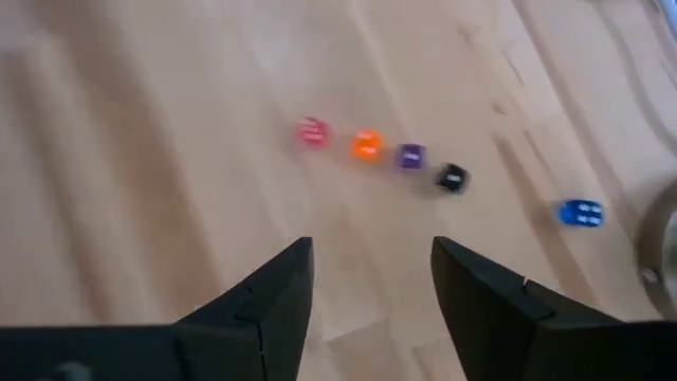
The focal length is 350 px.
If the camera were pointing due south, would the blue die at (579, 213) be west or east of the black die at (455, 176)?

west

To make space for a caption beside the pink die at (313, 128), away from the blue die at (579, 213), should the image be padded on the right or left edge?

left

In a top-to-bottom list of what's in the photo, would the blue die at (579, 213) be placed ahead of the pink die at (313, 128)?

no

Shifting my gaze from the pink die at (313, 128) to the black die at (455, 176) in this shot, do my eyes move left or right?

right

